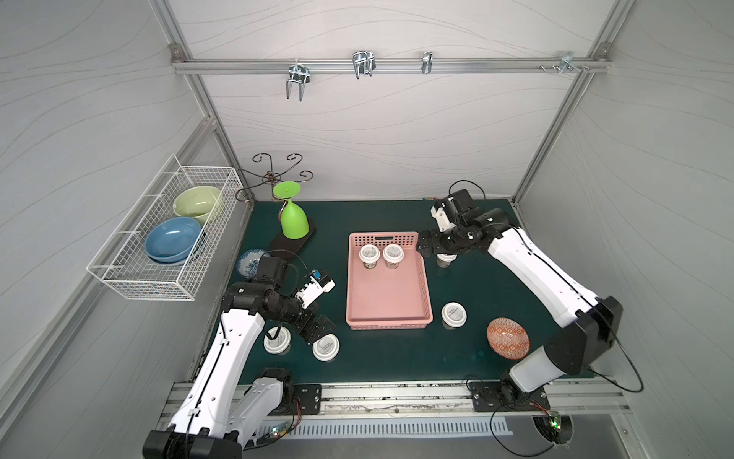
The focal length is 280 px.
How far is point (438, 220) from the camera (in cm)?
73.6
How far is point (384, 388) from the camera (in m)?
0.775
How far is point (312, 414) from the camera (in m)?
0.724
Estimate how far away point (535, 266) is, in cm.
49.4
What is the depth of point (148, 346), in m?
0.690
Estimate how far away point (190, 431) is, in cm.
37.6
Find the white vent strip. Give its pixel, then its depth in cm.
(345, 427), 71.3 cm
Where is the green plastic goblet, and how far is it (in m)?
(294, 223), 0.854 m
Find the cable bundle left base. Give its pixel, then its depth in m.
(284, 427), 0.700 m
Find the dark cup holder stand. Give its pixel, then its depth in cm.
(270, 177), 85.1 cm
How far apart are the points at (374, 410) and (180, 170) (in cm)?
83.2
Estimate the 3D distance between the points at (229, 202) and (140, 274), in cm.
25.5
